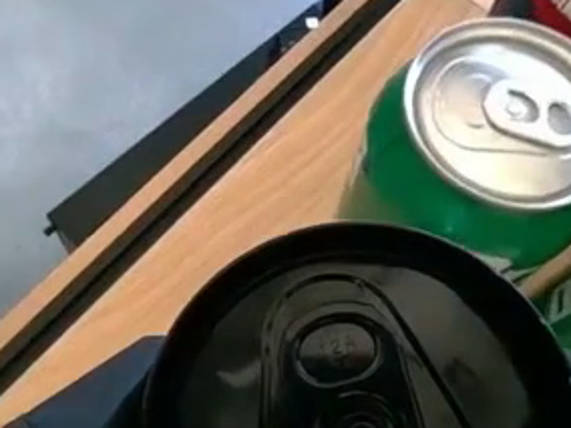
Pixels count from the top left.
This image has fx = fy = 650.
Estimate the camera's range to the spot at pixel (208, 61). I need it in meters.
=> ~1.381 m.
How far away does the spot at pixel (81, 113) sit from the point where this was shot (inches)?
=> ~50.6 in.
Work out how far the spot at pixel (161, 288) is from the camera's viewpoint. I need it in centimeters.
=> ~26.1 cm.
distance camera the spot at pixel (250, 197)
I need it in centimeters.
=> ~28.2 cm.
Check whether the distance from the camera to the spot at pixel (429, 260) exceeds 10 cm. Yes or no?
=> No.
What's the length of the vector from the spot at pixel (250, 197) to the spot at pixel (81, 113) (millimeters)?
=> ~1094 mm.
